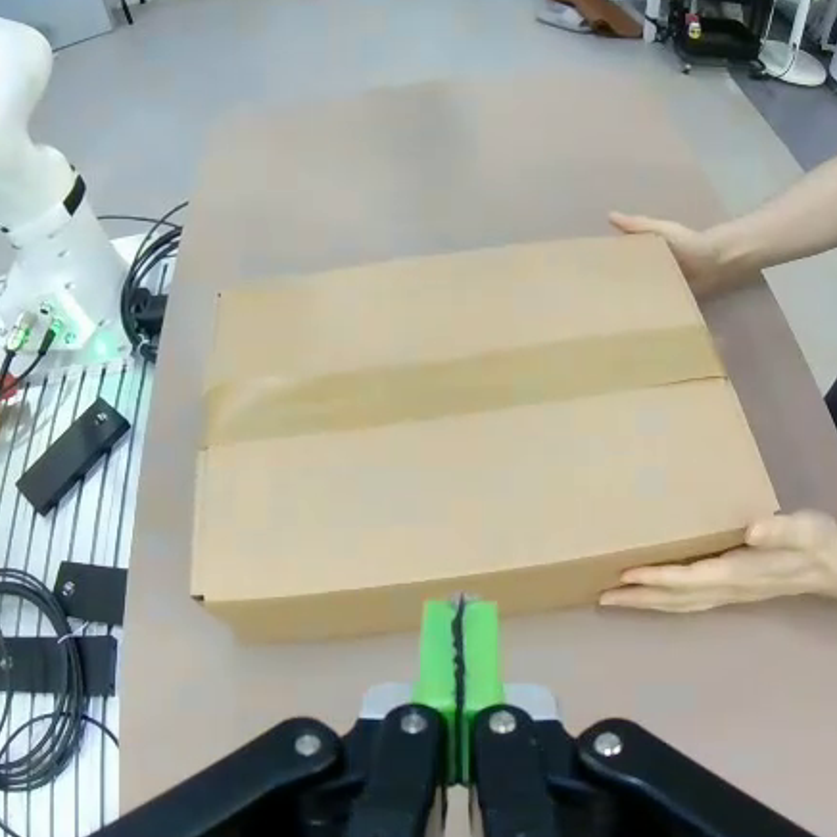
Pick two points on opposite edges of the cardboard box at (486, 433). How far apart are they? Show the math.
Actual span ≈ 35.3 cm
Endpoints: (197, 474), (736, 398)
Span in the image = √((736 - 197)² + (474 - 398)²) = 544 px
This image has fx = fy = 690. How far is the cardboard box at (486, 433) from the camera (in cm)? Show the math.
Distance from the camera = focal length · actual span / span in the image = 690 · 35.3 / 544 = 44.8 cm
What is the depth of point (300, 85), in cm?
245.5
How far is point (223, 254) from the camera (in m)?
0.675
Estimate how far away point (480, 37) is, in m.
2.577
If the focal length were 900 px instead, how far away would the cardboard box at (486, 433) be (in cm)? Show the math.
Distance from the camera = focal length · actual span / span in the image = 900 · 35.3 / 544 = 58.4 cm
